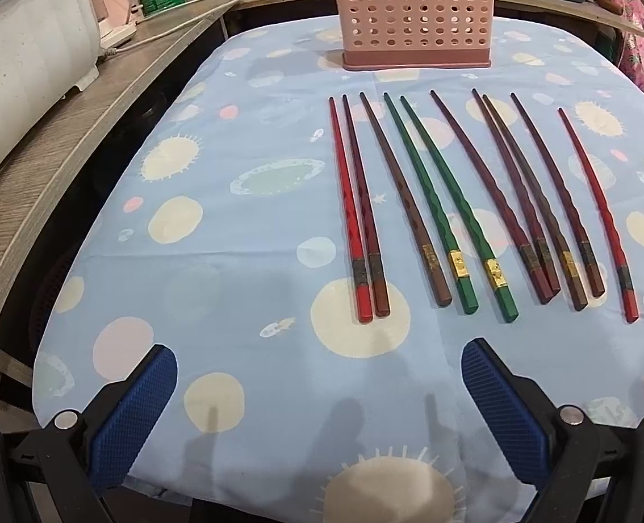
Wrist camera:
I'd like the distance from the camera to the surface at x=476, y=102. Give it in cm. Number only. 29.5
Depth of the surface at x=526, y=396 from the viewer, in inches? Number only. 3.0
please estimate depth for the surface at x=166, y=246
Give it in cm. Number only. 23.9
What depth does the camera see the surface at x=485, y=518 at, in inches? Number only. 4.6
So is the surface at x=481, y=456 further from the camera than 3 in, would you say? Yes
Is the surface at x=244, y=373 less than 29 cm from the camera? Yes
